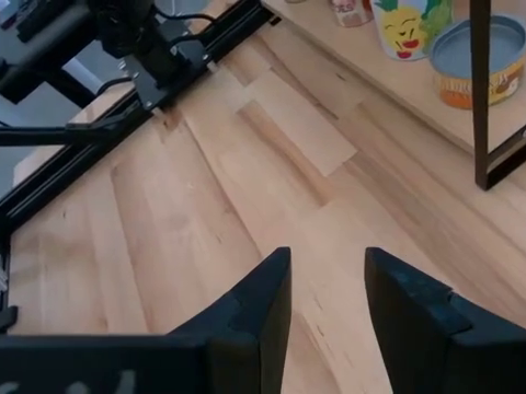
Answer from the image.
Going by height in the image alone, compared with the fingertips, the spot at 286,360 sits lower.
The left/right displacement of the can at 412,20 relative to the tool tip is 80 mm right.
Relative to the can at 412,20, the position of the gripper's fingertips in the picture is lower.
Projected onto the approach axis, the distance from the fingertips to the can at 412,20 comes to 218 mm.
